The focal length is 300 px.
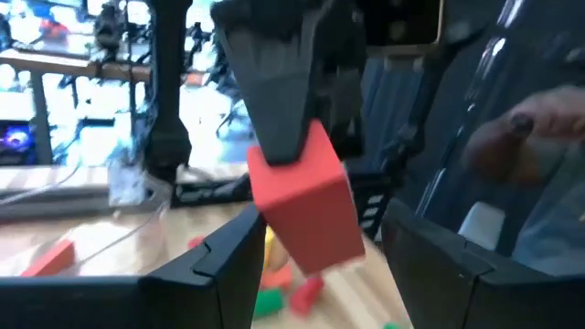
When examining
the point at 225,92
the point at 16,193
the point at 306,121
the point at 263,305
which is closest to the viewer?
the point at 306,121

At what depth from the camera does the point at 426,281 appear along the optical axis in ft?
0.248

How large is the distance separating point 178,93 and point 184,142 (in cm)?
8.3

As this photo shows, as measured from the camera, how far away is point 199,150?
2.592m

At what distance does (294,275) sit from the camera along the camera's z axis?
1.548ft

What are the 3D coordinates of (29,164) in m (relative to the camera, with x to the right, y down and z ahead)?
(-1.427, -0.018, 1.573)

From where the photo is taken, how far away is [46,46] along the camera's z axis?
1.544m

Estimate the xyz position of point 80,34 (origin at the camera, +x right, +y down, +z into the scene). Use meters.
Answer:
(-1.297, -0.805, 1.770)

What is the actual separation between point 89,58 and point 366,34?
5.996 feet

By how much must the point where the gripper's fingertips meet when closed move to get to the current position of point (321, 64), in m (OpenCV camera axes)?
(0.000, -0.060, 0.009)

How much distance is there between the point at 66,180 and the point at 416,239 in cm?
66.9

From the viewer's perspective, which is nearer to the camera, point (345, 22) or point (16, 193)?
point (345, 22)

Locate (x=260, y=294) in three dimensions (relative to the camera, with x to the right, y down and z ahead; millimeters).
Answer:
(-46, 169, 391)

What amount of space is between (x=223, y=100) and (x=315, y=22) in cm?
338.1

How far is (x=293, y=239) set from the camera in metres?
0.108

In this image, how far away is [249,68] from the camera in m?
0.118

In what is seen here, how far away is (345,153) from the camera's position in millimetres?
221

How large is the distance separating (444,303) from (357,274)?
0.461 metres

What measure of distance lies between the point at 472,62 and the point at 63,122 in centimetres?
285.0

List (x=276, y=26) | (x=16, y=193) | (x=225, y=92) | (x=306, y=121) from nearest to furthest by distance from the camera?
(x=306, y=121) < (x=276, y=26) < (x=16, y=193) < (x=225, y=92)

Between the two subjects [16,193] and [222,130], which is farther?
[222,130]

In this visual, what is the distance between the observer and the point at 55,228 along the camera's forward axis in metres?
0.457

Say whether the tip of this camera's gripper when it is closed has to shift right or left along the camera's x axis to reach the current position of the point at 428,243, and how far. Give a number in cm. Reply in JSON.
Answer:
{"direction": "right", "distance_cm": 2.3}

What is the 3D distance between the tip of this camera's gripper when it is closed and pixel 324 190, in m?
0.021

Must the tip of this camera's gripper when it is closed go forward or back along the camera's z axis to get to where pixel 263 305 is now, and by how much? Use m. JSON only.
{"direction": "forward", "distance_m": 0.275}

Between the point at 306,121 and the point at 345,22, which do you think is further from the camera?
the point at 345,22

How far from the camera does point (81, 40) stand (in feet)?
5.665
